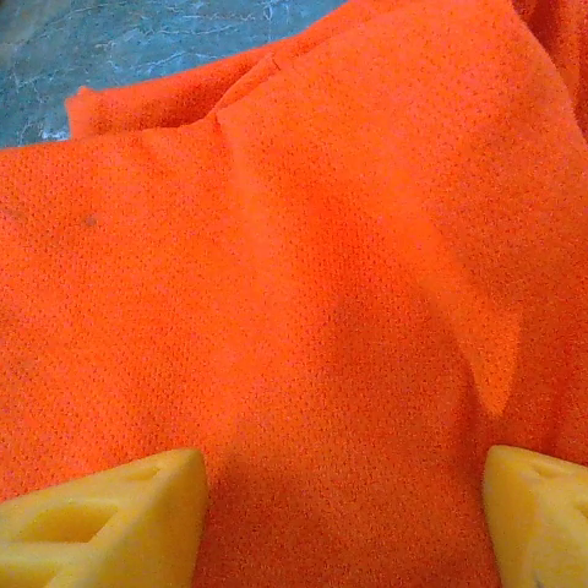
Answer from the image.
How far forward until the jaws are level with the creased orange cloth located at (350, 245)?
0.033 m
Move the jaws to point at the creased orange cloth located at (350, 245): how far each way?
right: 0.001 m / up: 0.034 m
